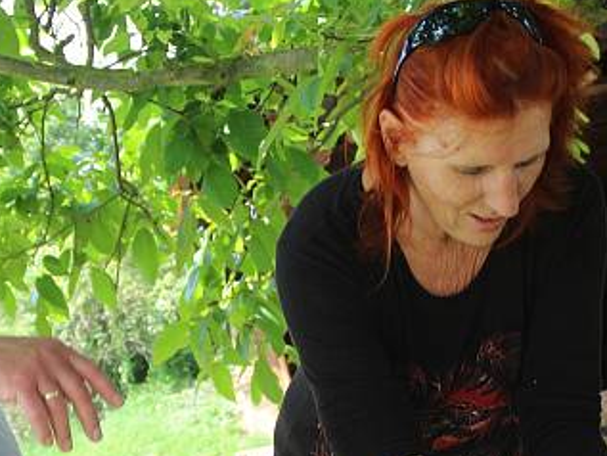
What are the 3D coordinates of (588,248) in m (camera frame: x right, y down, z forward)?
(0.44, 0.03, 2.39)

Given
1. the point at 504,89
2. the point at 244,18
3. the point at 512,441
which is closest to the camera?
the point at 504,89

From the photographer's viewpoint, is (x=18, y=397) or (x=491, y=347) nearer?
(x=18, y=397)

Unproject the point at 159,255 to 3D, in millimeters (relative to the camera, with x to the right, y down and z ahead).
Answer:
(-362, 70, 3835)

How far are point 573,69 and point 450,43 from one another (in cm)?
21

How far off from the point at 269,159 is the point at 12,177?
3.04 ft

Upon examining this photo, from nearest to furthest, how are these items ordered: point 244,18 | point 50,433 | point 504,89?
point 50,433
point 504,89
point 244,18

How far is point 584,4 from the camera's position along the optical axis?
311 centimetres

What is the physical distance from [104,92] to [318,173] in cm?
58

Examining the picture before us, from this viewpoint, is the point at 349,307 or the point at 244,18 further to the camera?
the point at 244,18

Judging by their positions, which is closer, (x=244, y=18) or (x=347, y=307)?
(x=347, y=307)

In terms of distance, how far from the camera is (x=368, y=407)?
2.17m

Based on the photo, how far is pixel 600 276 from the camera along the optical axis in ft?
7.93

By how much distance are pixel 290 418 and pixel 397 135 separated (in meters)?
0.61

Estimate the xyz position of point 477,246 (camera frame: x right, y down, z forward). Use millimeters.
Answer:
(265, 28, 2356)

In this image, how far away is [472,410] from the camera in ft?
7.95

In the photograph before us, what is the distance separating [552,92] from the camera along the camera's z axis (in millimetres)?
2158

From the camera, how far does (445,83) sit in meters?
2.10

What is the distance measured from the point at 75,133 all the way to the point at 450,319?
2657cm

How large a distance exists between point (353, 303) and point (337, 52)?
2.53 ft

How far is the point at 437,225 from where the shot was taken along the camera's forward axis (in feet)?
7.62

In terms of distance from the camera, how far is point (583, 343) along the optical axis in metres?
2.38

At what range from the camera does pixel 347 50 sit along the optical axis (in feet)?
9.59
